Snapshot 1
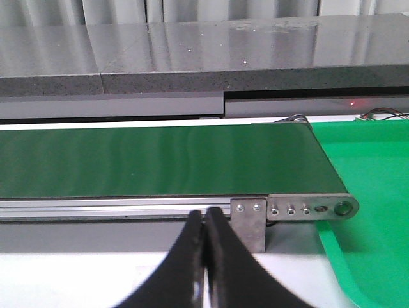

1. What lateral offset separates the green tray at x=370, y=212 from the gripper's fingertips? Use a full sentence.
For the fingers to line up with the green tray at x=370, y=212, the hand should shift 186 millimetres to the right.
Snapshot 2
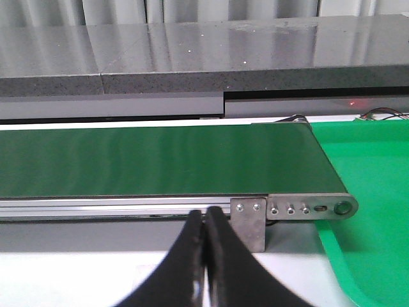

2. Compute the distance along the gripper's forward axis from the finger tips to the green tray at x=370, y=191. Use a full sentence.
Looking down the gripper's axis, the fingertips are behind the green tray at x=370, y=191 by 251 millimetres.
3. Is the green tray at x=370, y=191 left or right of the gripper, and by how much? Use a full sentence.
Centering the tool tip on the green tray at x=370, y=191 calls for a sideways translation of 203 millimetres to the right.
